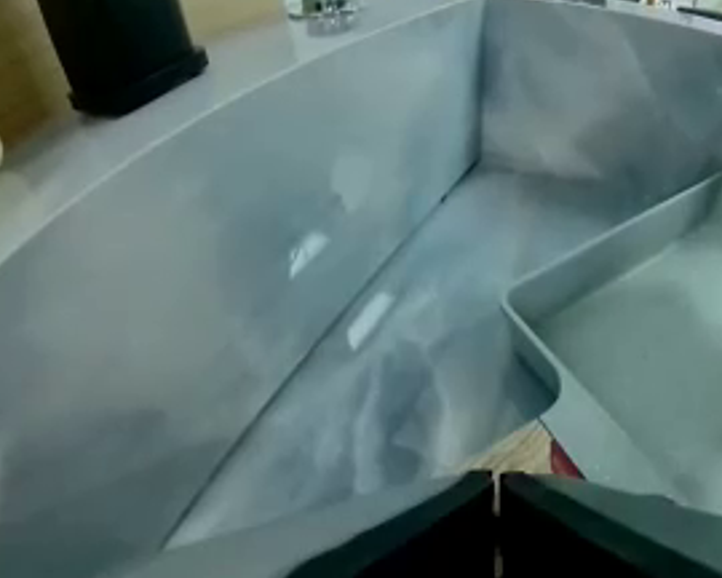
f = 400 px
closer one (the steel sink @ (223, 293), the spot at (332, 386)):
The steel sink @ (223, 293)
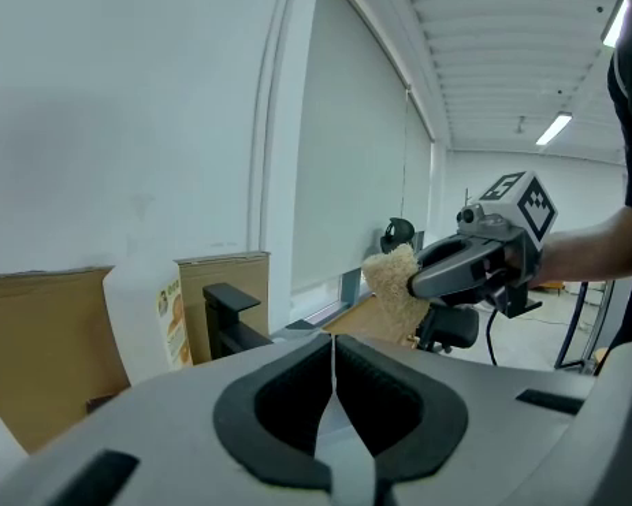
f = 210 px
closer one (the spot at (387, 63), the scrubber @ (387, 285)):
The scrubber @ (387, 285)
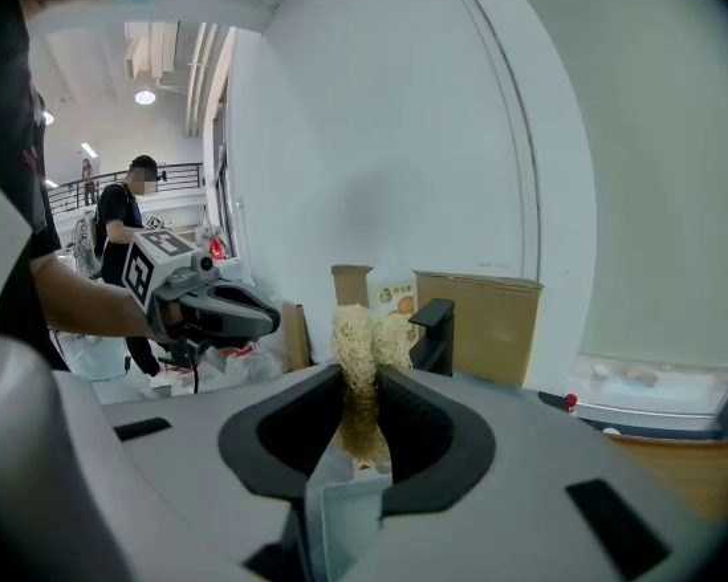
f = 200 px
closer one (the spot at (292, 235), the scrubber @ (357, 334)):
The scrubber @ (357, 334)
